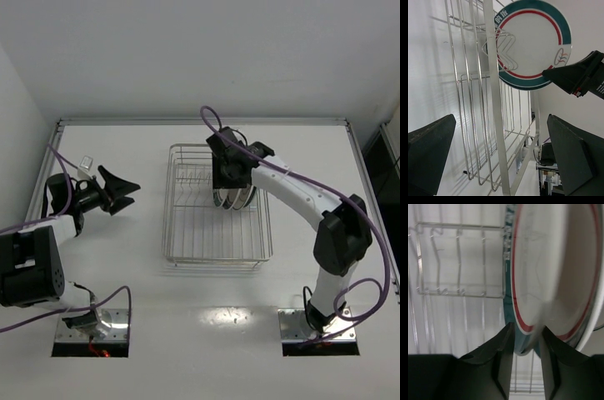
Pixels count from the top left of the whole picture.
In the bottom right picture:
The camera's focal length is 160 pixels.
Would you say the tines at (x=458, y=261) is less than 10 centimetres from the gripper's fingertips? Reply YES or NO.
NO.
